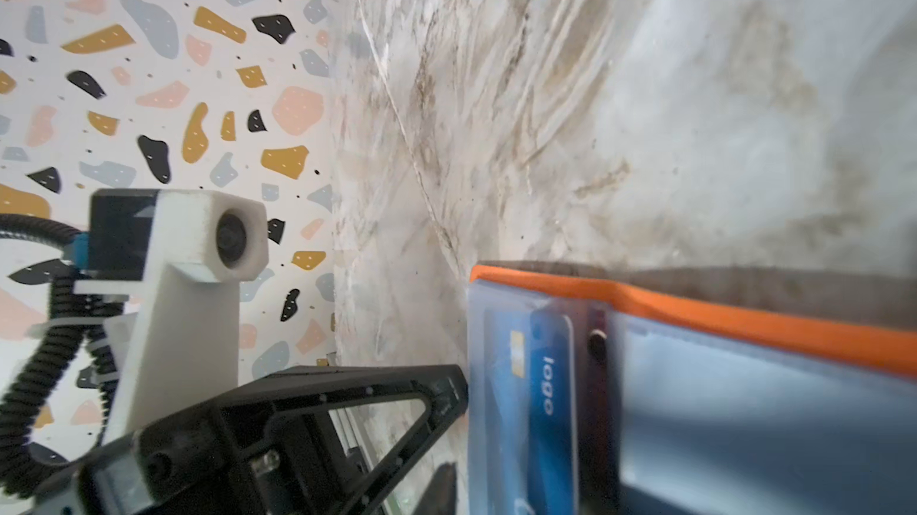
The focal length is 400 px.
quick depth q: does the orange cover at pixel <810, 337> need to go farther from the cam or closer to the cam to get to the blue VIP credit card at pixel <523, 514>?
farther
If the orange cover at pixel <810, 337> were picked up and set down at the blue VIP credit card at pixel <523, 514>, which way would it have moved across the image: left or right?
left
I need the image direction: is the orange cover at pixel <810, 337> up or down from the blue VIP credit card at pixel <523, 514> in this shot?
up
